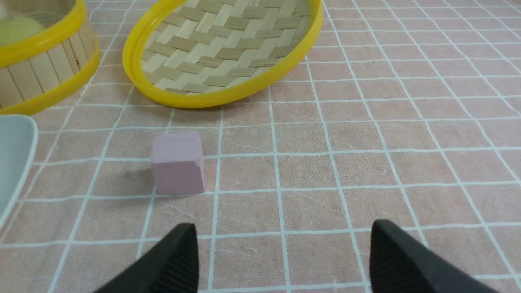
Input: Give me the width of the pink cube at column 178, row 158, please. Round it. Spell it out.
Output: four centimetres
Input: Would you say the pink cube at column 178, row 158 or the yellow bun at column 20, row 27 is farther from the camera?
Output: the yellow bun
